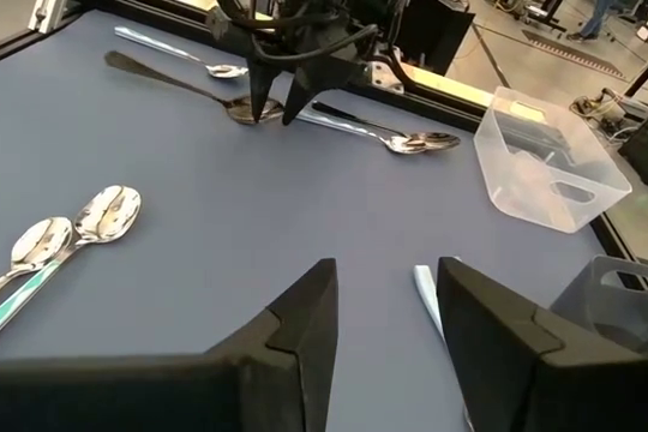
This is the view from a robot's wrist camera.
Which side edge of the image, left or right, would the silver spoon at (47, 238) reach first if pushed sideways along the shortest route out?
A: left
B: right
A
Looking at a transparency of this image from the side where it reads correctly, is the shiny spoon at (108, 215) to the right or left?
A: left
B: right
A
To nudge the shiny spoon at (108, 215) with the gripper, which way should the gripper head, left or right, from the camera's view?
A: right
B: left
B
